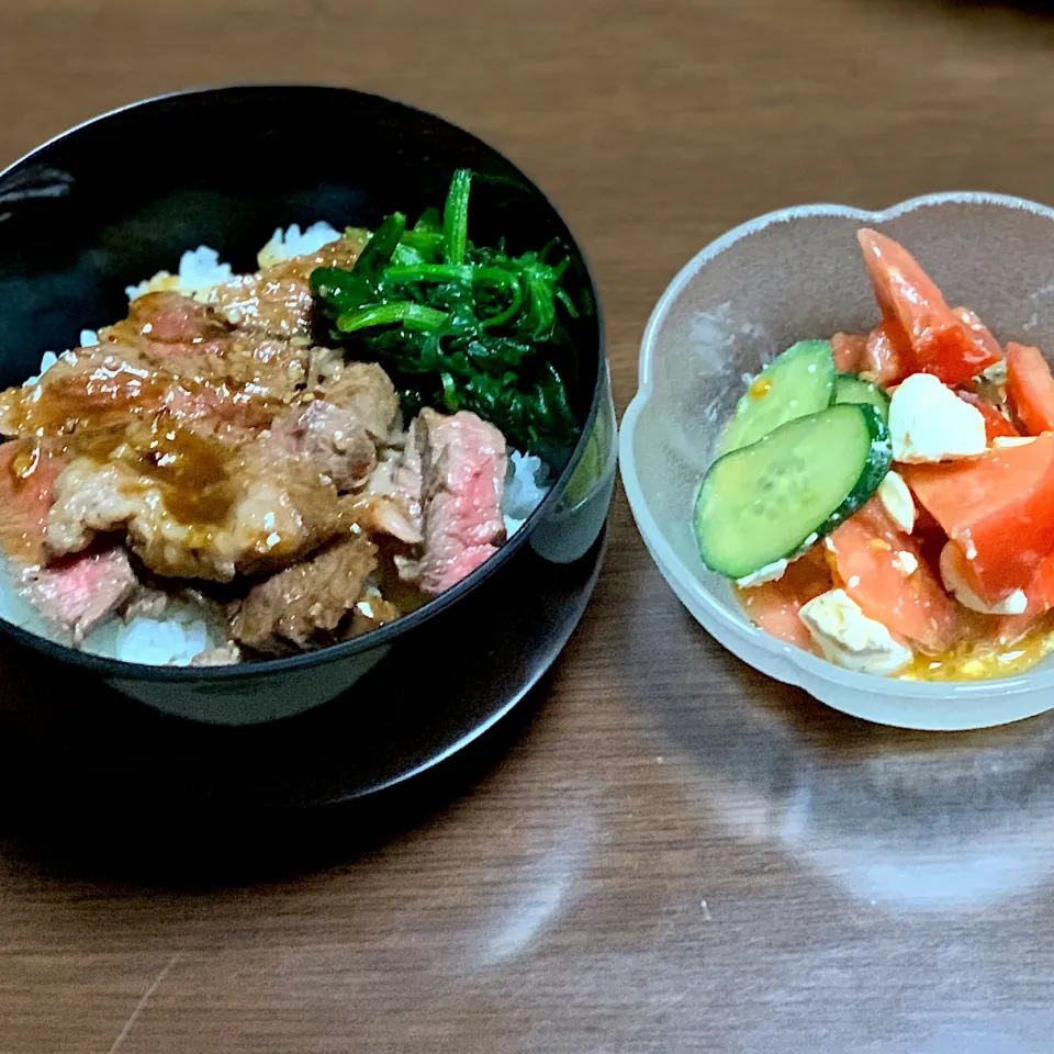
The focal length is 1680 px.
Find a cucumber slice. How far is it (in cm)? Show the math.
Location: (788, 488)
Opposite edges: (701, 549), (883, 424)
Apparent size = √((883 − 701)² + (549 − 424)²) = 221 px
Physical size ≈ 4.4 cm
Distance = focal length × physical size / apparent size = 1680 × 4.4 / 221 = 33.4 cm
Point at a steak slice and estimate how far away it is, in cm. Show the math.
Location: (457, 496)
Opposite edges: (448, 589), (466, 411)
Apparent size = √((466 − 448)² + (589 − 411)²) = 179 px
Physical size ≈ 3.4 cm
Distance = focal length × physical size / apparent size = 1680 × 3.4 / 179 = 31.9 cm
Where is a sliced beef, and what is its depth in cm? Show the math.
Location: (200, 509)
Opposite edges: (53, 507), (347, 514)
Apparent size = √((347 − 53)² + (514 − 507)²) = 294 px
Physical size ≈ 5.5 cm
Distance = focal length × physical size / apparent size = 1680 × 5.5 / 294 = 31.4 cm
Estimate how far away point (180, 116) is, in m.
0.37
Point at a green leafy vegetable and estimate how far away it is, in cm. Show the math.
Location: (460, 323)
Opposite edges: (366, 248), (579, 430)
Apparent size = √((579 − 366)² + (430 − 248)²) = 280 px
Physical size ≈ 5.8 cm
Distance = focal length × physical size / apparent size = 1680 × 5.8 / 280 = 34.8 cm
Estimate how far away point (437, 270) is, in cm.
35.2
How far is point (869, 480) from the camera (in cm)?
32.3
